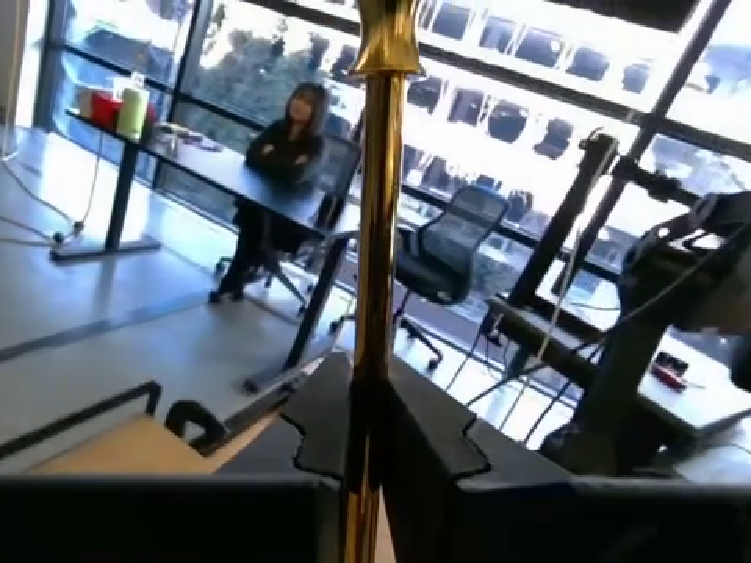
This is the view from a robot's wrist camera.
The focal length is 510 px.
For alignment with the gold candle stick holder seen at (388, 52), how should the TCP move across and up or down in its own frame? -> right by 0.2 cm and up by 6.3 cm
Looking at this photo, what's the depth of the gold candle stick holder seen at (388, 52)? -> roughly 8.1 cm
